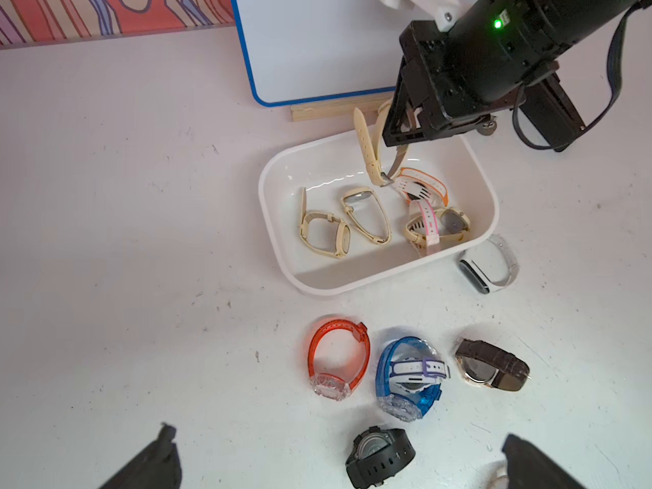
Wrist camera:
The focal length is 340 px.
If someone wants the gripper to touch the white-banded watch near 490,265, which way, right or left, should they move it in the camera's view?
right
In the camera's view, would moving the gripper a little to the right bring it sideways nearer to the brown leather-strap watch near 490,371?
yes
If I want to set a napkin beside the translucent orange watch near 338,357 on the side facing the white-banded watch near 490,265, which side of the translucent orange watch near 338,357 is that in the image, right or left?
right
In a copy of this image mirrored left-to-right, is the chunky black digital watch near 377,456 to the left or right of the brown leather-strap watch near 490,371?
right
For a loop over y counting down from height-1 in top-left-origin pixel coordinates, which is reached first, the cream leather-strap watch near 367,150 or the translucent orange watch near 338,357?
the translucent orange watch
